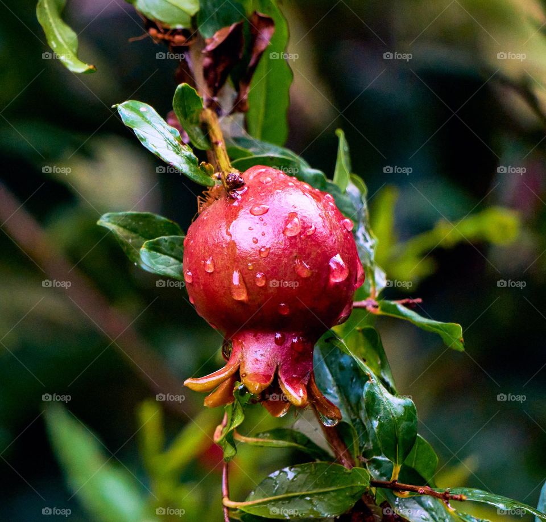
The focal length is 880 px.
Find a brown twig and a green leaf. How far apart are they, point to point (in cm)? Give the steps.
Brown twig: at (416, 489), depth ≈ 24.3 cm
Green leaf: at (307, 492), depth ≈ 25.2 cm
Gap across the image ≈ 3.0 cm
Depth gap = 25.2 - 24.3 = 0.9 cm
Total distance = √(gap across the image² + depth gap²) = √(3.0² + 0.9²) = 3.1 cm
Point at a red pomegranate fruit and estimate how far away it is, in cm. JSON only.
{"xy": [272, 286], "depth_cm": 22.1}
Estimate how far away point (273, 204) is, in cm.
22.7
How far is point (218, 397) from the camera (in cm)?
22.8
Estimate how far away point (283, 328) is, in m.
0.229
